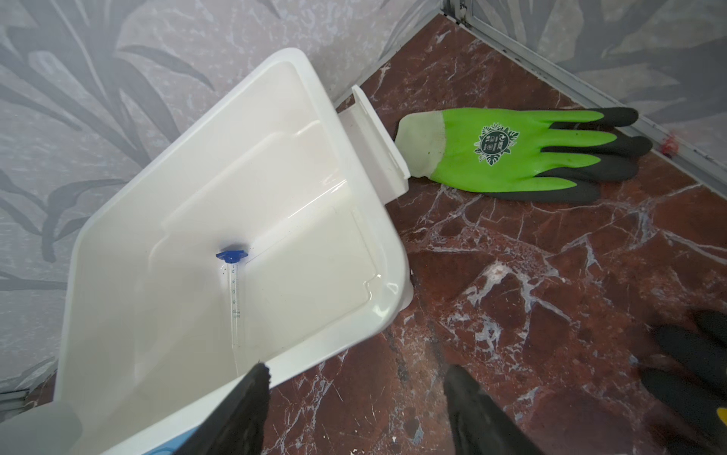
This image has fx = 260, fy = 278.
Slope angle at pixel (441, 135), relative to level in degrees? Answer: 20°.
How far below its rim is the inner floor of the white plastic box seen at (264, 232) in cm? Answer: 16.9 centimeters.
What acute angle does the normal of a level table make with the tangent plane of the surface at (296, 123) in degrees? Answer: 9°.
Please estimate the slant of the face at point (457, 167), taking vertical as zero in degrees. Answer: 84°.
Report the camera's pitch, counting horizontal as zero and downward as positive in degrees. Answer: 62°.
